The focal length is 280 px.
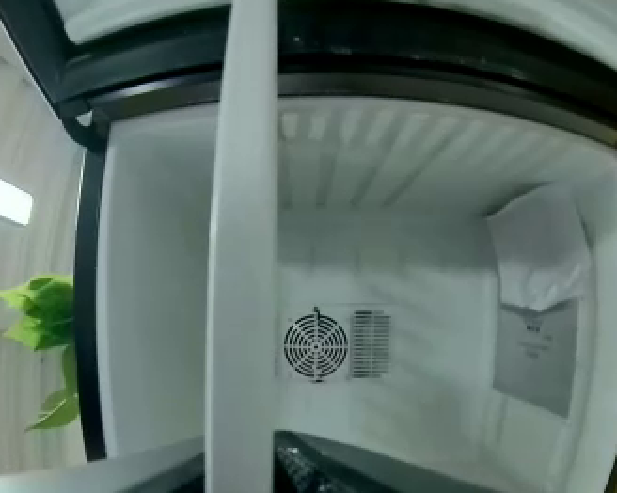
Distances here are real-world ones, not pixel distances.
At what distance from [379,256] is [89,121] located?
0.738ft

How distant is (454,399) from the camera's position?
0.730 ft

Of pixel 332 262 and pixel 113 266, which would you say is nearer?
pixel 113 266

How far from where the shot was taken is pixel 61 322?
0.758 ft

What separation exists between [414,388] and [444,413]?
1.50 inches

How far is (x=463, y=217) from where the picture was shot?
0.26m

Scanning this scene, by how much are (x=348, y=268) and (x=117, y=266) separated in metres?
0.17

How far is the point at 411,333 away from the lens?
23.4 centimetres

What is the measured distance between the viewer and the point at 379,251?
23.9cm

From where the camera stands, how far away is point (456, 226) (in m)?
0.25

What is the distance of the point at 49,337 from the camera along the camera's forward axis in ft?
0.72

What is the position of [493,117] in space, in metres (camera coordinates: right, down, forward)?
(0.095, -0.068, 0.132)

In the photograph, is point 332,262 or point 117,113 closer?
point 117,113

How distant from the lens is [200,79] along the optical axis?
119 millimetres

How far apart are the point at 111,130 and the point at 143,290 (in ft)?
0.32

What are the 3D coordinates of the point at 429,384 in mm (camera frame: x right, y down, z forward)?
(112, 119, 227)

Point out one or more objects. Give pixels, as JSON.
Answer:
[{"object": "shelf", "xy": [239, 286]}]
